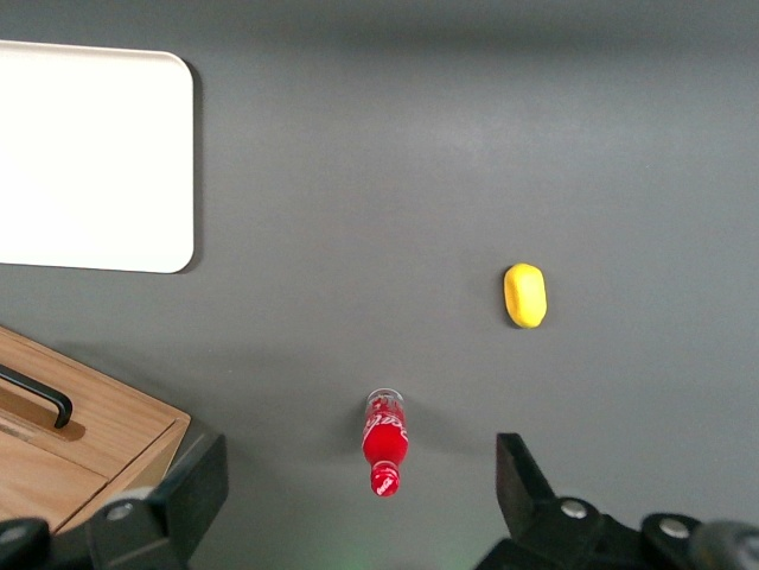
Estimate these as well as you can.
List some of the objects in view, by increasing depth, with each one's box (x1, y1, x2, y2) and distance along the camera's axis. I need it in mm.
- red soda bottle: [362, 388, 408, 498], 474 mm
- wooden drawer box: [0, 328, 190, 532], 504 mm
- white rectangular tray: [0, 40, 193, 273], 556 mm
- yellow oval object: [504, 264, 547, 328], 563 mm

